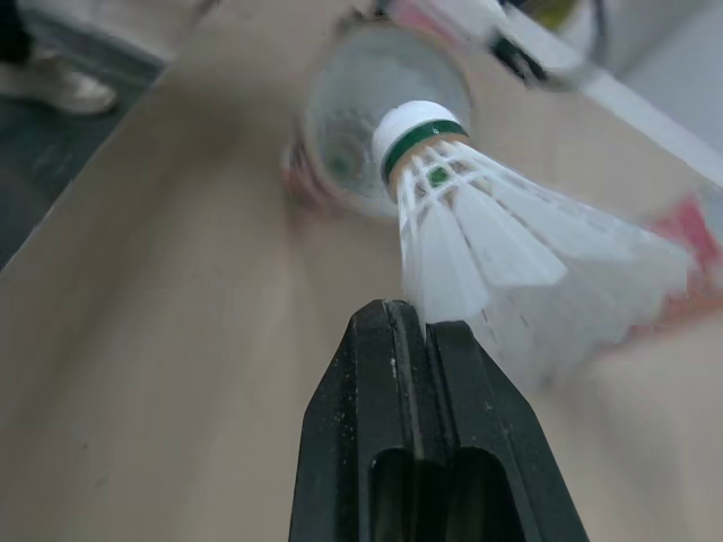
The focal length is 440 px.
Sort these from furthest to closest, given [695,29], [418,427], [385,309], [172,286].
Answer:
[695,29] → [172,286] → [385,309] → [418,427]

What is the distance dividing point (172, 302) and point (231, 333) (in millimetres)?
32

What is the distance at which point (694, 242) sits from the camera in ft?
0.743

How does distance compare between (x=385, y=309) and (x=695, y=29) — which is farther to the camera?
(x=695, y=29)

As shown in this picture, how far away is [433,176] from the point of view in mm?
111

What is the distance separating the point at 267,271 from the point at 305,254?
1.04 inches

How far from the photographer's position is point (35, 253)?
198 mm

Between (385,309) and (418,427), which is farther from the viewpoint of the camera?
(385,309)

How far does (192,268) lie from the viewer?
225 mm

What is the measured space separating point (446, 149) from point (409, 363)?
0.219 ft

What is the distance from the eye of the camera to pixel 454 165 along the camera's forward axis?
0.365 feet

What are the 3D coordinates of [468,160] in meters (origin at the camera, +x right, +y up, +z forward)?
(0.027, 0.029, 0.111)

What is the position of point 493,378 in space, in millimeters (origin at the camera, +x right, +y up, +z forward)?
(20, -16, 69)

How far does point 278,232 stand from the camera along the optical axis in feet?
0.843

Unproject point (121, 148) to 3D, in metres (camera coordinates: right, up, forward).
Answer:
(-0.132, 0.069, 0.241)

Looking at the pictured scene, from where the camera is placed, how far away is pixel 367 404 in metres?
0.061

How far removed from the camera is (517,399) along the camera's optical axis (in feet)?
0.219

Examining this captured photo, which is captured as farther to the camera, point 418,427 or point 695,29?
point 695,29

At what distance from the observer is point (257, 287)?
0.236m

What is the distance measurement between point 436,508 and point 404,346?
0.078 feet

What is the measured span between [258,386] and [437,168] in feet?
0.475

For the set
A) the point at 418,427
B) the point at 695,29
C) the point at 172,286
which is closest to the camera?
the point at 418,427
